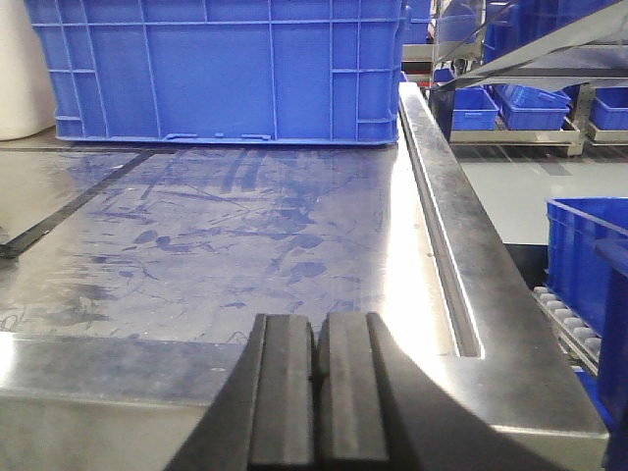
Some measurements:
Depth estimate for the surface at (353, 148), please. Give it in cm. Roughly is fine.
54 cm

At what distance from the camera does the surface at (291, 244) appear in cm? Roughly is fine.
33 cm

Now find how far the surface at (313, 141) is from the surface at (291, 244). Give it in cm. Roughly is fine.
24 cm

Distance of the surface at (35, 285) from the lens in cm? Roughly is fine.
28 cm

